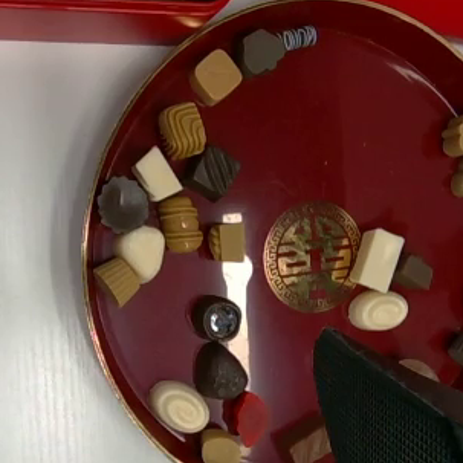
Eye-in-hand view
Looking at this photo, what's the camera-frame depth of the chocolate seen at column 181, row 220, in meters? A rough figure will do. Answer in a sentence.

From the viewpoint of this photo, the chocolate seen at column 181, row 220 is 0.34 m away.

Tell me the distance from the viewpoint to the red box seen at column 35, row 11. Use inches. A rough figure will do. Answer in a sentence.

Looking through the camera, the red box seen at column 35, row 11 is about 11 in away.

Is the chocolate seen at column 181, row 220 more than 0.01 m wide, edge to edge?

Yes

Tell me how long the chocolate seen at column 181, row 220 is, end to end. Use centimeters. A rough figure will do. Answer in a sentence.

The actual length of the chocolate seen at column 181, row 220 is close to 3 cm.

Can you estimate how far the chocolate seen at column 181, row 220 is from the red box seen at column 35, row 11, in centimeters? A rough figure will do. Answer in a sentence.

The red box seen at column 35, row 11 and the chocolate seen at column 181, row 220 are 13 cm apart.

